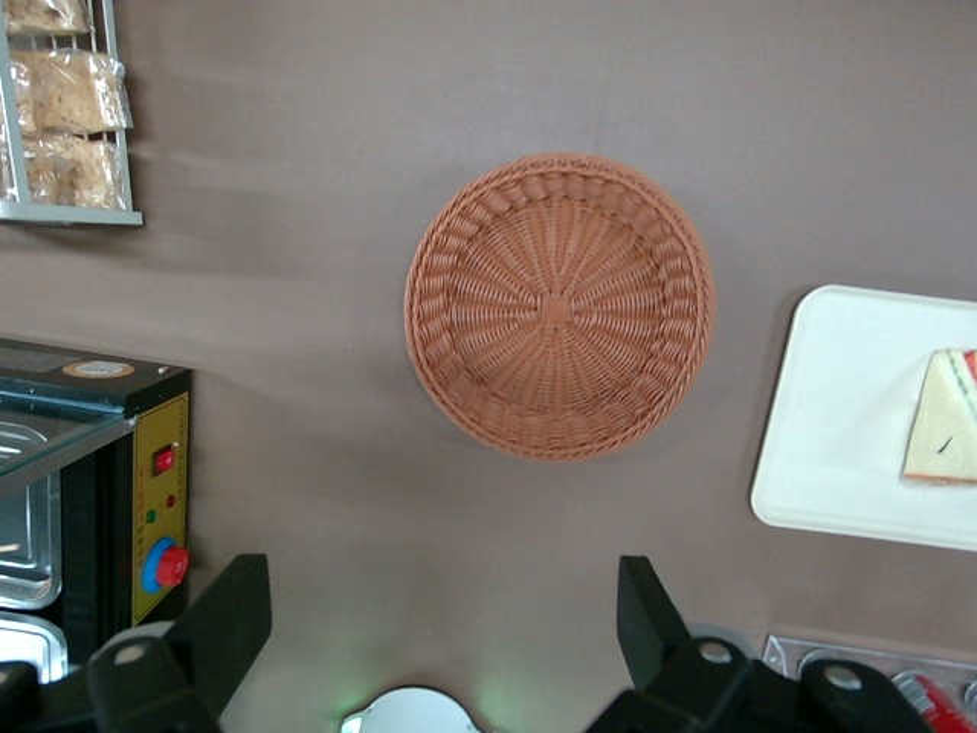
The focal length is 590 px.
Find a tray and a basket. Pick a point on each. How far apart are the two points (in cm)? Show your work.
Tray: pixel (860, 347), depth: about 61.1 cm
Basket: pixel (557, 304), depth: about 60.6 cm
Gap across the image: about 31.8 cm
Depth gap = 61.1 - 60.6 = 0.5 cm
Distance = sqrt(gap across the image^2 + depth gap^2) = sqrt(31.8^2 + 0.5^2) = 31.8 cm
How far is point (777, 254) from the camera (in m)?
0.596
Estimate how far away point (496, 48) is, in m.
0.564
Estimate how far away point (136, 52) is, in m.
0.578
